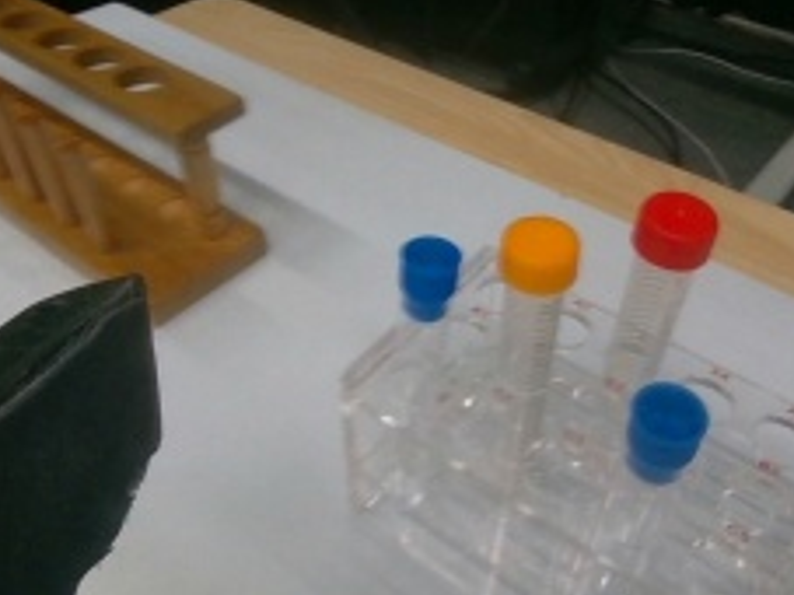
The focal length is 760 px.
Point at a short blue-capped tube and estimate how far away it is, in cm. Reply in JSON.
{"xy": [428, 253], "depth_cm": 19.9}
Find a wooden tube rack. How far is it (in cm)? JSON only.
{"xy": [131, 222], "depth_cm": 36.3}
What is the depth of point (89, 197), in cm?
32.7
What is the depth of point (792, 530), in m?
0.20
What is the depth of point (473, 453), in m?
0.21
